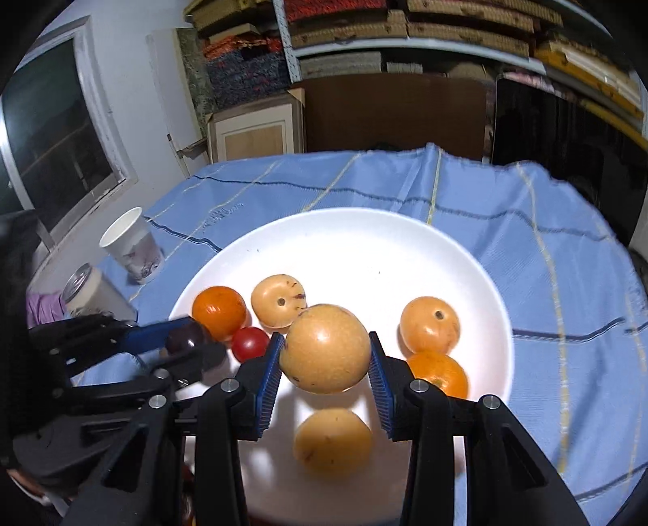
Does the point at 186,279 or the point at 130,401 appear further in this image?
the point at 186,279

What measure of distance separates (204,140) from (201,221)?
1.294 meters

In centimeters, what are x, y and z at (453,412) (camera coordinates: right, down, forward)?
(4.3, 4.6, 6.7)

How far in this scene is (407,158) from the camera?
15.11 inches

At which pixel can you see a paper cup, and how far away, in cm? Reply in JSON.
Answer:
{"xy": [132, 247], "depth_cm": 23.2}

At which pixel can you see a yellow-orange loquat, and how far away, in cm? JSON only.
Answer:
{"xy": [326, 354], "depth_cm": 9.6}

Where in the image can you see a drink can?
[93,293]

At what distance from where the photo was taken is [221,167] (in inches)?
20.32

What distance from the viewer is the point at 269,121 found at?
105.0 cm

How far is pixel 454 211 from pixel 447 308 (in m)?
0.178

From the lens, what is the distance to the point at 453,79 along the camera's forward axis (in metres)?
0.668

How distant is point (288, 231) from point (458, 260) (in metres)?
0.160

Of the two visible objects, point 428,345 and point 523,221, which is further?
point 523,221

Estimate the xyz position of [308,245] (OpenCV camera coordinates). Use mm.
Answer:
(-17, -30, 242)

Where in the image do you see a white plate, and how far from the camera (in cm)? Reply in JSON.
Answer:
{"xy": [446, 251], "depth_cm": 18.8}

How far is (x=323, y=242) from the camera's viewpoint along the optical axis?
0.240m

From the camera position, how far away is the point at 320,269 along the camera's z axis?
0.229 metres

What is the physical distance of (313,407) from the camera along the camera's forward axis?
0.147m

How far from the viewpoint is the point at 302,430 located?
111mm

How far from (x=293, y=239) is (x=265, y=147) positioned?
112.7 centimetres

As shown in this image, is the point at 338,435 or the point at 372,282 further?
the point at 372,282
